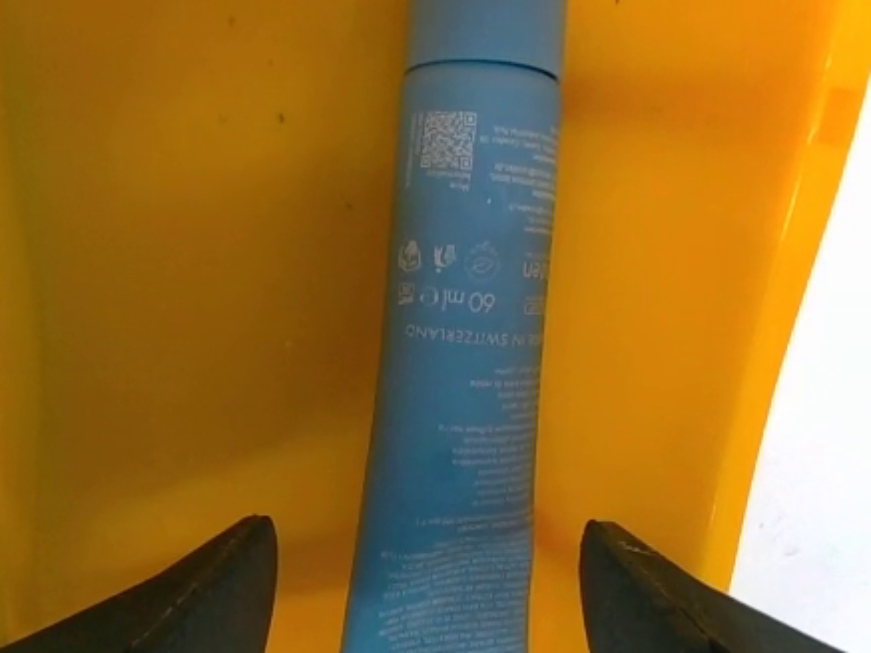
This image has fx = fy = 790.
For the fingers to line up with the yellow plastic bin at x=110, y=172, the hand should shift 2.2 in to the left.
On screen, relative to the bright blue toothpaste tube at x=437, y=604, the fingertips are higher.
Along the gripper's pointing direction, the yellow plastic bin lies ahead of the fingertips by 1.8 in.
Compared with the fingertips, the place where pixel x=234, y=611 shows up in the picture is lower.
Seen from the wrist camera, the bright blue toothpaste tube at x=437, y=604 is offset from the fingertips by 0.1 in to the right.
